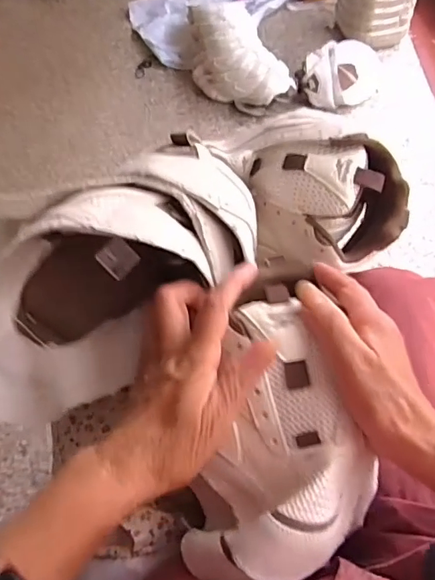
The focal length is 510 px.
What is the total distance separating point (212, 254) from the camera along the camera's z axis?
36.9 centimetres

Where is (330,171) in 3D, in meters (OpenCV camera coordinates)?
(0.089, -0.093, 0.392)

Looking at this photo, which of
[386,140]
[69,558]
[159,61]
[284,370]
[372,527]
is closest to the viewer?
[69,558]

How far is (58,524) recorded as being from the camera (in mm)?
284

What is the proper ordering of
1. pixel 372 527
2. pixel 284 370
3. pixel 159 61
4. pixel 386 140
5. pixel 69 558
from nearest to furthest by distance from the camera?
pixel 69 558 < pixel 284 370 < pixel 372 527 < pixel 386 140 < pixel 159 61

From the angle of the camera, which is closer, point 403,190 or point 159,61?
point 403,190

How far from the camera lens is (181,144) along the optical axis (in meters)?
0.405

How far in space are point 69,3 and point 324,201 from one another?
153.8 cm

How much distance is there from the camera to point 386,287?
457 millimetres

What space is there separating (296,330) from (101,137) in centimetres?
107.5

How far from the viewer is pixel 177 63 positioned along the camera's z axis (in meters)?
1.350

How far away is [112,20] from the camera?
1.517 m

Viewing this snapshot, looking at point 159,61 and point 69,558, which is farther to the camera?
point 159,61

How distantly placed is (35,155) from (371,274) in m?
1.039

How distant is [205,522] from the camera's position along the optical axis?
0.381 meters

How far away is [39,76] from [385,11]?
3.043 ft

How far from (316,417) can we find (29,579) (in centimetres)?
18.1

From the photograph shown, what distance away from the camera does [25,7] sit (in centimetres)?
159.9

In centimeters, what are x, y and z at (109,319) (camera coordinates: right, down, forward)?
(-8.4, 2.3, 41.0)

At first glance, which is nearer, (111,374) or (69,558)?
(69,558)

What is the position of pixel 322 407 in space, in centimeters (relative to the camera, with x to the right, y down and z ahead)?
(6.8, 7.5, 32.1)

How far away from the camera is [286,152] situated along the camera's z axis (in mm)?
414

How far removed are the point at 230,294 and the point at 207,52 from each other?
3.423 feet
